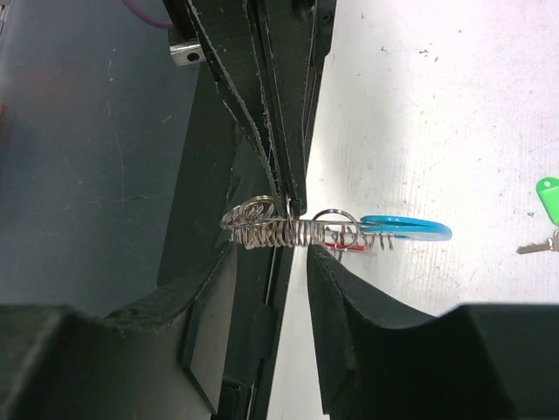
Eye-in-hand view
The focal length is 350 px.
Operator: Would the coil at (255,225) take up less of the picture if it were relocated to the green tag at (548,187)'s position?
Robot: Yes
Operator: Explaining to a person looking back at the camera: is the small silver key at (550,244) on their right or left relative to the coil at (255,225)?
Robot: Left
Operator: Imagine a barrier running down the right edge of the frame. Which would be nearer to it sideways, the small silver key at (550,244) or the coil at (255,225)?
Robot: The small silver key
